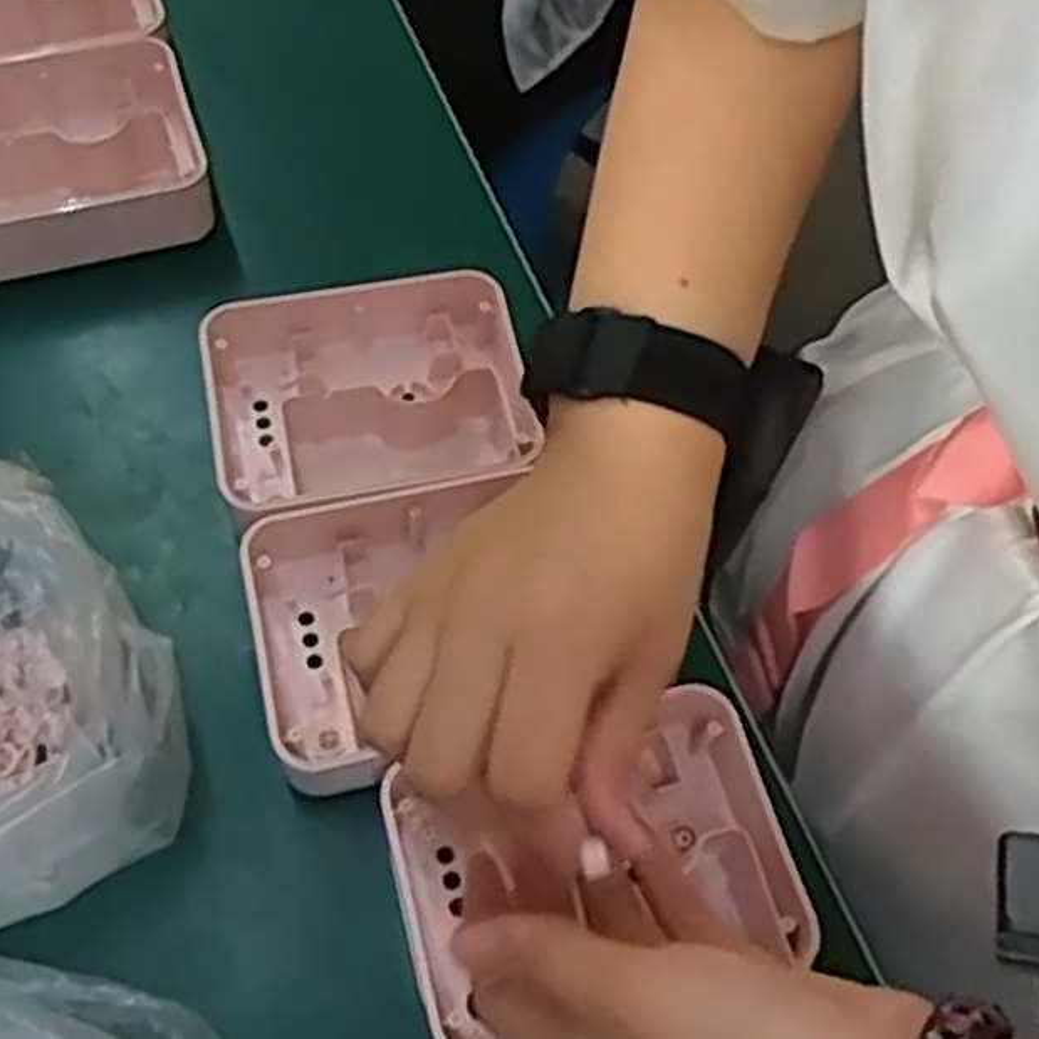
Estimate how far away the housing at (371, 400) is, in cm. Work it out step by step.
Edges: (209, 423), (520, 354)
Actual span ≈ 13.4 cm
Apparent span = √((520 − 209)² + (423 − 354)²) = 319 px
Focal length ≈ 1160 px
Distance from the camera = focal length × actual span / apparent span = 1160 × 13.4 / 319 = 48.7 cm
